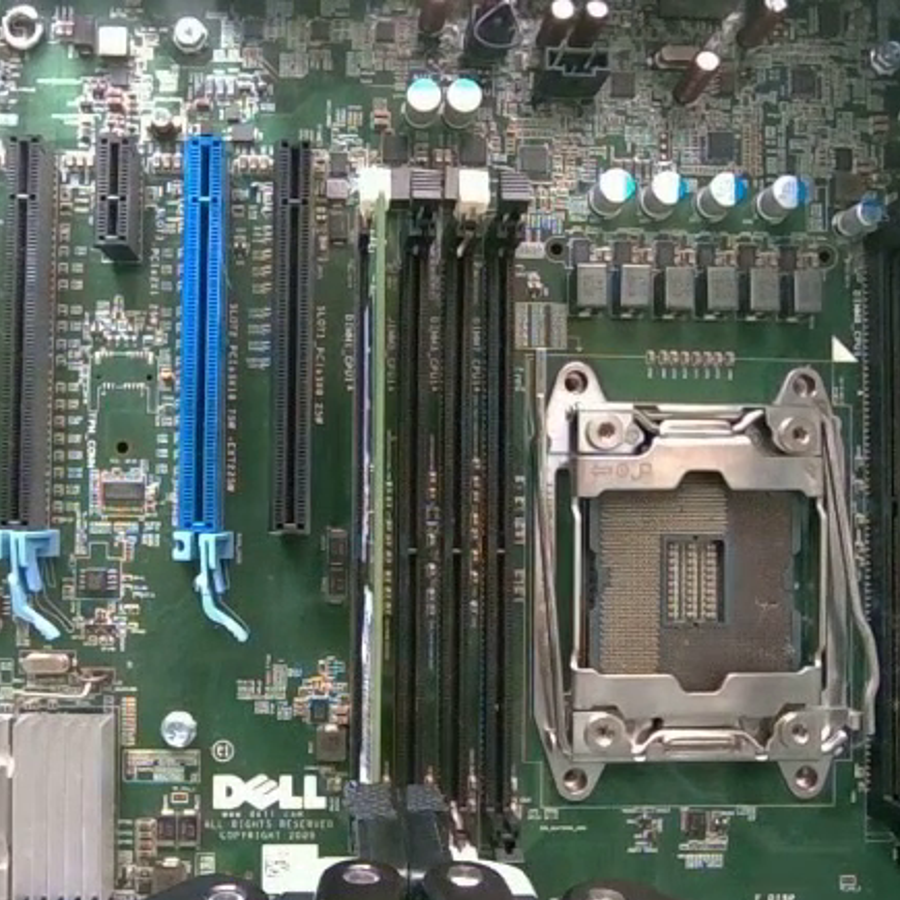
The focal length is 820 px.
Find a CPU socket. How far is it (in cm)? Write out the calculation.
Pixel: (700, 625)
Opposite edges: (702, 407), (705, 761)
Span in the image = √((705 - 702)² + (761 - 407)²) = 354 px
Real span ≈ 8.3 cm
Distance from the camera = focal length × real span / span in the image = 820 × 8.3 / 354 = 19.2 cm
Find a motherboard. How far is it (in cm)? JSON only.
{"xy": [263, 423], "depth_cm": 19.3}
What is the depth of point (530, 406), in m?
0.19
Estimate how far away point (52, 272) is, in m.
0.19
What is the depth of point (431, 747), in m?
0.19
